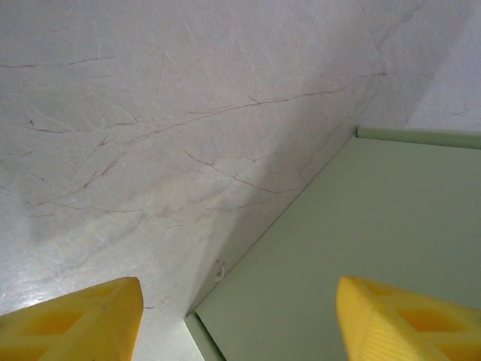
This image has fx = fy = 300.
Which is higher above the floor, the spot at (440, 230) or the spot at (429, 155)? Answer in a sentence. The spot at (440, 230) is higher.
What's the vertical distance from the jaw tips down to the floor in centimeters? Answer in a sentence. The drop is 5.9 centimeters.
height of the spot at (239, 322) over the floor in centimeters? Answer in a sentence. It's 2.8 centimeters up.
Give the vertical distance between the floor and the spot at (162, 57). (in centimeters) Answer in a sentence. Its height is 0.0 centimeters.
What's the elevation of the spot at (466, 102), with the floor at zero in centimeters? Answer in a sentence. It's 0.0 centimeters up.
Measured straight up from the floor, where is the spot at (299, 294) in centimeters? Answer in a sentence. It's 4.2 centimeters up.
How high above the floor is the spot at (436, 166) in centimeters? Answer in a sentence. Its height is 5.5 centimeters.
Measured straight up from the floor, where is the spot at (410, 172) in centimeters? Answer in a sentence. It's 4.6 centimeters up.
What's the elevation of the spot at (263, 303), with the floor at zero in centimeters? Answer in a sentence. Its height is 3.1 centimeters.
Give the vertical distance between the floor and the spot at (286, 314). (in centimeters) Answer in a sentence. It's 4.4 centimeters up.
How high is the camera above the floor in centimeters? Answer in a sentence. It's 13.2 centimeters up.
